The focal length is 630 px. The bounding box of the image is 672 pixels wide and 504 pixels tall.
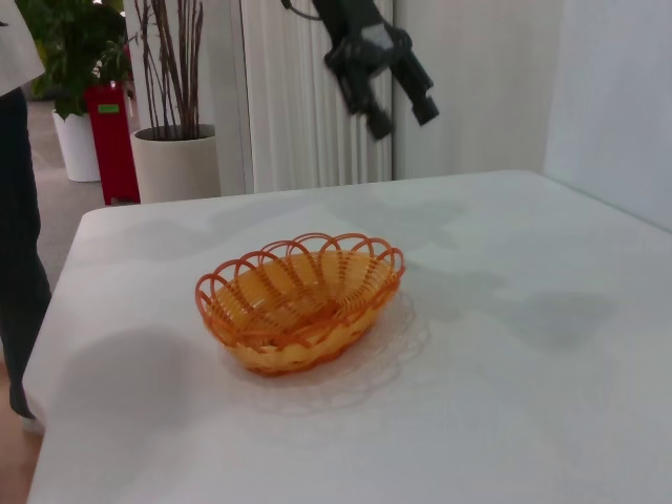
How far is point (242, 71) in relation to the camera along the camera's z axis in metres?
1.660

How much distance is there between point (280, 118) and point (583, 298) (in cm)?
121.5

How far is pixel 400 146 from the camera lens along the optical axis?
5.293ft

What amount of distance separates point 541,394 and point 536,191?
44.7 centimetres

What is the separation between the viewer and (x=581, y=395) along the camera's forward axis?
1.288ft

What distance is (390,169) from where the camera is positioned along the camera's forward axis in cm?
166.7

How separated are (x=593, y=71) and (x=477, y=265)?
32.1 cm

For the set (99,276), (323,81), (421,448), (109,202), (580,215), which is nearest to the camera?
(421,448)

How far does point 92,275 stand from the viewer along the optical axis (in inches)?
23.13

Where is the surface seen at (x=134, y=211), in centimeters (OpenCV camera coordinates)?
(-24.9, -5.0, 76.7)

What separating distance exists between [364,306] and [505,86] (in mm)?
725

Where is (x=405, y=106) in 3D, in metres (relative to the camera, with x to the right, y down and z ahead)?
(0.152, -0.355, 1.540)

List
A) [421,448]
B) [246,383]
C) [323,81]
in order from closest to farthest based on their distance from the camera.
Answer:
[421,448] < [246,383] < [323,81]

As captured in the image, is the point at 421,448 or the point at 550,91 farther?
the point at 550,91

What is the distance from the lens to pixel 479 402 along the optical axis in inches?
15.31

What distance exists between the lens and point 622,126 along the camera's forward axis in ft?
2.322

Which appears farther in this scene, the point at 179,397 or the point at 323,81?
the point at 323,81

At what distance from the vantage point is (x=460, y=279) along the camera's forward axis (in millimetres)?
556

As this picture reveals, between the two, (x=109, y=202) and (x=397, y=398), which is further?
(x=109, y=202)

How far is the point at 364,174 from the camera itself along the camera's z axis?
166.9 cm

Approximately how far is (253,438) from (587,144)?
0.583 metres

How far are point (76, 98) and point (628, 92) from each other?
2816 millimetres

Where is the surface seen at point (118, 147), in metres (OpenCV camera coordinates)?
(-1.018, -0.480, 2.901)
